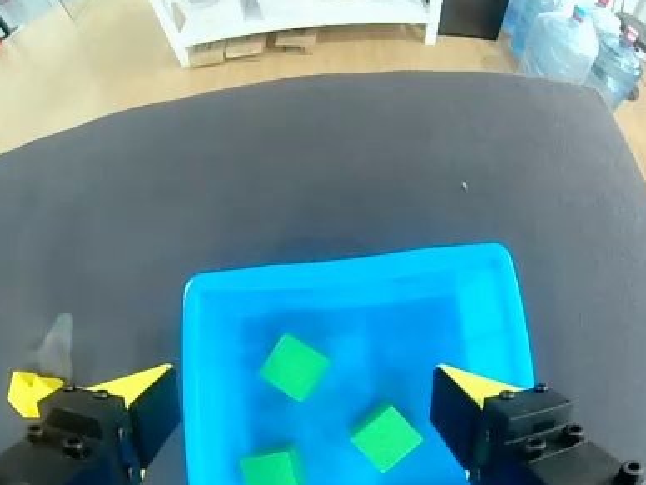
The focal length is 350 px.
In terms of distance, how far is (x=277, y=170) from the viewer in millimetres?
275

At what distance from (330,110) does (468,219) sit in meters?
0.148

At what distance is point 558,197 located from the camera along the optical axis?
0.811 feet

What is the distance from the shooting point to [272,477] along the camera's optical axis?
0.167m

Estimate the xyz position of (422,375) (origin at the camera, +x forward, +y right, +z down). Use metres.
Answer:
(0.208, 0.063, 0.085)

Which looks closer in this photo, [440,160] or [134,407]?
[134,407]

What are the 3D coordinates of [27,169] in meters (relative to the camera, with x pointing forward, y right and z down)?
(0.321, -0.372, -0.095)

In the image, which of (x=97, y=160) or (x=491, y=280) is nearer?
(x=491, y=280)

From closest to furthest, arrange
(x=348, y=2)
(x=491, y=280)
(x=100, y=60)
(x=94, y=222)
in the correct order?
(x=491, y=280), (x=94, y=222), (x=348, y=2), (x=100, y=60)

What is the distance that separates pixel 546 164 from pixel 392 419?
0.246m

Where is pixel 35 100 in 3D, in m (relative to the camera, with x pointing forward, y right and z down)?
(1.510, -1.779, -0.896)

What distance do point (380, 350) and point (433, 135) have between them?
0.178 m

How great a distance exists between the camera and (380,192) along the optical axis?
260 millimetres

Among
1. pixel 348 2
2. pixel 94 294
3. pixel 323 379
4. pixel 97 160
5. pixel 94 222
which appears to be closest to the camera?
pixel 323 379

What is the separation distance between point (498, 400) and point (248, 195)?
0.758 ft

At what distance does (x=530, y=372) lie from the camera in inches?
5.47

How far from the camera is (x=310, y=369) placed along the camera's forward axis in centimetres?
19.5

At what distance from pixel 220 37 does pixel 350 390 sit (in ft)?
4.739

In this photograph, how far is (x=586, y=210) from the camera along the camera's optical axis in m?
0.241

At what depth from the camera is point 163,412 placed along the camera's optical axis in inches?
3.61

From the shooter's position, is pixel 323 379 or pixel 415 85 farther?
pixel 415 85

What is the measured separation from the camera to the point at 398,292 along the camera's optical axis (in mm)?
204

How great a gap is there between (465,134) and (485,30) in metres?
1.405
